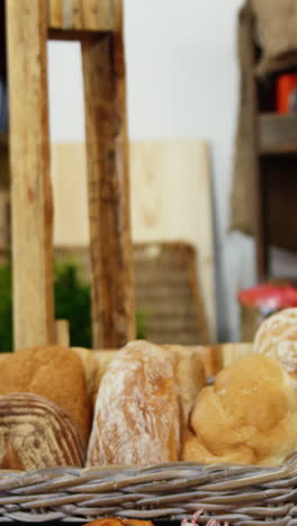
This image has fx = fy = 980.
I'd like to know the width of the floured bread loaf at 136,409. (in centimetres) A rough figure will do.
A gripper closing on the floured bread loaf at 136,409 needs an opening of about 12 centimetres.

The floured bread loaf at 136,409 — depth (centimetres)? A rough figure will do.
Looking through the camera, the floured bread loaf at 136,409 is about 135 centimetres away.

